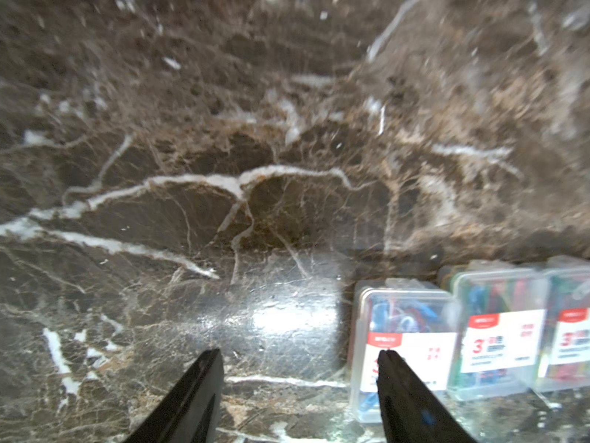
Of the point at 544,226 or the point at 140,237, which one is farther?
the point at 544,226

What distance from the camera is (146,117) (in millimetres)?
116

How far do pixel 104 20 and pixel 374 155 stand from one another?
13.5cm

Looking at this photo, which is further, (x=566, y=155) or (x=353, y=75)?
(x=566, y=155)

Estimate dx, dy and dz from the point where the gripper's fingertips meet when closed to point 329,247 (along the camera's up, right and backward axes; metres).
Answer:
(0.037, 0.018, -0.043)

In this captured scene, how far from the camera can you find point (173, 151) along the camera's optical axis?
4.74 inches

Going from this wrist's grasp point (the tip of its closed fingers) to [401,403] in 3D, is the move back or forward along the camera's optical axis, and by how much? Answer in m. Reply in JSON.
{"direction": "back", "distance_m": 0.021}

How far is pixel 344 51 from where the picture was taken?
0.393 ft

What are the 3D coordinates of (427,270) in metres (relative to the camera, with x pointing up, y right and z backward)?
(-0.027, 0.080, -0.147)

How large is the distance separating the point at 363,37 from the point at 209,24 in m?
0.072

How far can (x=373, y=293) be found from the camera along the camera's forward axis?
0.127 m

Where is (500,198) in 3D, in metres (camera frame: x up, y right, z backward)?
(0.013, 0.121, -0.144)

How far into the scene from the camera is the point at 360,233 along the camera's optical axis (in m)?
0.138

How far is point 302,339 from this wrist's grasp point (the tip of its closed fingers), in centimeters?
5.4

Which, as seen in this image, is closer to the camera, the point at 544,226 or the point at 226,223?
the point at 226,223

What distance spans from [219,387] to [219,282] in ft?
0.166

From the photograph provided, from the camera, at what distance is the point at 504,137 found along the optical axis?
137 mm

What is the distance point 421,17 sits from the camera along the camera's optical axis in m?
0.120

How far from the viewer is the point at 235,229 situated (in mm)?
131

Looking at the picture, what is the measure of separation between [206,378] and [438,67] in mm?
164

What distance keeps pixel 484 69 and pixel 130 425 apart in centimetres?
27.1

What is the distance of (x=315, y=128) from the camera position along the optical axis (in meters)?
0.125

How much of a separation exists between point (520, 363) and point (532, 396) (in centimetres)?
7.4

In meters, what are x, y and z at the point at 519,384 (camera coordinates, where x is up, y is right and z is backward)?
(-0.088, 0.131, -0.142)

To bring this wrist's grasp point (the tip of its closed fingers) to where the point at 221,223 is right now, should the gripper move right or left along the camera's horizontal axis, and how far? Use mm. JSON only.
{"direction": "left", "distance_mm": 40}
